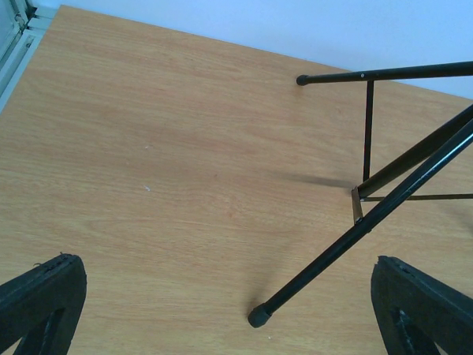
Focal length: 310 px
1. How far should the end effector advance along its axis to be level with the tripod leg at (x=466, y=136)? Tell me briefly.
The approach depth from the fingertips to the tripod leg at (x=466, y=136) is about 16.3 centimetres.
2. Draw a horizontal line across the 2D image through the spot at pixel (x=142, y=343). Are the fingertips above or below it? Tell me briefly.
In the 2D image, the fingertips are above the spot at pixel (x=142, y=343).
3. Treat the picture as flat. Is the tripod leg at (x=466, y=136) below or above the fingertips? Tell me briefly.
The tripod leg at (x=466, y=136) appears above the fingertips in the picture.
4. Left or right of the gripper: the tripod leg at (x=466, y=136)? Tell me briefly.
With the gripper as reference, the tripod leg at (x=466, y=136) sits to the right.
